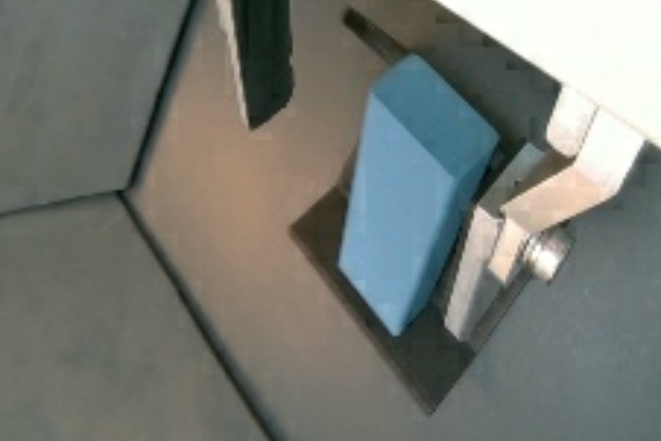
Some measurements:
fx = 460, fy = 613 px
To grasp the block, the gripper must open about 5 cm.
